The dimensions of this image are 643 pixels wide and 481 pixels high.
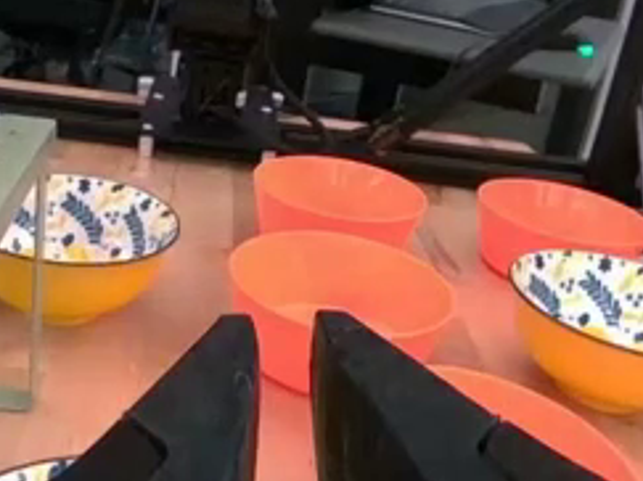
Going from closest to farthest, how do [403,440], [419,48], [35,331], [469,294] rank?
1. [403,440]
2. [35,331]
3. [469,294]
4. [419,48]

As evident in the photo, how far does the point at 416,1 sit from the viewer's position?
4.421 ft

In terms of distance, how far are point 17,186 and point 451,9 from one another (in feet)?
3.776

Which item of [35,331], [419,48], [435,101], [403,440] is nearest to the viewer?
[403,440]

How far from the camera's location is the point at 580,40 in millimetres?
754

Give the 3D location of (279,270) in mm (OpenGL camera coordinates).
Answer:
(-26, -17, -500)

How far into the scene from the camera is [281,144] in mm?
764

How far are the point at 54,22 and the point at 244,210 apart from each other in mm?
2009

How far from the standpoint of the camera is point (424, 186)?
0.780 m

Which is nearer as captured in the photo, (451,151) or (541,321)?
(541,321)

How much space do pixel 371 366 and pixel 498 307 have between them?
1.615ft

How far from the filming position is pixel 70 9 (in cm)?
241.3

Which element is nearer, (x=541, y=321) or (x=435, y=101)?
(x=541, y=321)

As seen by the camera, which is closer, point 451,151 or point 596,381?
point 596,381

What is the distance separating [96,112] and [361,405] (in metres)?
0.739

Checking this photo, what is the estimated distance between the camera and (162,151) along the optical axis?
2.468ft

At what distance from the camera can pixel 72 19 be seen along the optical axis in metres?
2.414

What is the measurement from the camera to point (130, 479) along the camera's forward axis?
0.207ft

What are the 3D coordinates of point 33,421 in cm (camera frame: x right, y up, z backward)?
(-13.1, -8.2, -37.6)

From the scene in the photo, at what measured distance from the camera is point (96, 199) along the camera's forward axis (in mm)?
478

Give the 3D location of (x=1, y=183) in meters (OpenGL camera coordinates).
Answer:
(-0.102, 0.018, -0.261)

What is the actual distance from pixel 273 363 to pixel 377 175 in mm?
234

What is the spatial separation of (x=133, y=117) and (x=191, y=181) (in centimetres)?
11.8
